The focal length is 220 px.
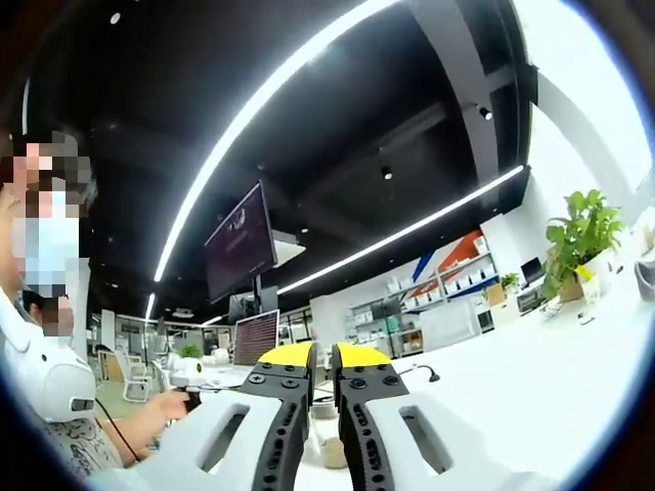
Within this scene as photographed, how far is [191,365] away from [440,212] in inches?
162.40

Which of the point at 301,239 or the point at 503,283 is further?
the point at 301,239

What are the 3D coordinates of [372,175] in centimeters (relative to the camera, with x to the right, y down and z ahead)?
(69.4, -112.7, 314.5)

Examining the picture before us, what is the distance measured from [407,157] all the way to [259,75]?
2.336 meters

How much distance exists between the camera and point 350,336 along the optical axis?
19.859ft

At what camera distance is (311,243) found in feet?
14.847

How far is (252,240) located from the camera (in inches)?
32.60

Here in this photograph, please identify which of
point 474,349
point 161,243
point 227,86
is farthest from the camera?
point 161,243

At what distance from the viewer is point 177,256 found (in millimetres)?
3911

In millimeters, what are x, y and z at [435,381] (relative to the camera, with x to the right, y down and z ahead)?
(330, 404, 505)

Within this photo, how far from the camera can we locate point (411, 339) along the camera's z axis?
4910 mm

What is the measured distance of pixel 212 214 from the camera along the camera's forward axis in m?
3.203

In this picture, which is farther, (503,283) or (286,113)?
(503,283)

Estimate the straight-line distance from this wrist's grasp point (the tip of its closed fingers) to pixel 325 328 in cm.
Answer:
651.8

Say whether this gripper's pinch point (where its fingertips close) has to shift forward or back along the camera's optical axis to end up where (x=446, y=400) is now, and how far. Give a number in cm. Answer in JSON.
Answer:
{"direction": "forward", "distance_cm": 21.0}

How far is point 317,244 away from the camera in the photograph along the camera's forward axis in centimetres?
460.2

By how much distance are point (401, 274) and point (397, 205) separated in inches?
106.98

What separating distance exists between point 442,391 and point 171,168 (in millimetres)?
3333

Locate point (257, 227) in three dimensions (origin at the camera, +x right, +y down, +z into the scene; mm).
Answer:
(-273, -82, 815)

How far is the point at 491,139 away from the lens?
2.253 metres

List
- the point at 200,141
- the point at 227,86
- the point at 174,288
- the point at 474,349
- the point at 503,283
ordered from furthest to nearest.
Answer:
1. the point at 174,288
2. the point at 503,283
3. the point at 200,141
4. the point at 227,86
5. the point at 474,349

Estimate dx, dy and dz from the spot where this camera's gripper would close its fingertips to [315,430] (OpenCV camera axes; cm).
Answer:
(-2.7, 20.7, 10.2)

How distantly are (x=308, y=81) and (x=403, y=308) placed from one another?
550.4cm

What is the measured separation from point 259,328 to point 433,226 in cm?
480.9

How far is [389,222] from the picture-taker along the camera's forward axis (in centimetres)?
432.8

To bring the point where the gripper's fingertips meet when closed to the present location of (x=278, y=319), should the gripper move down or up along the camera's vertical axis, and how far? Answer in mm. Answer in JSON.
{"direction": "down", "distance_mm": 215}

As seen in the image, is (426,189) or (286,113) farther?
(426,189)
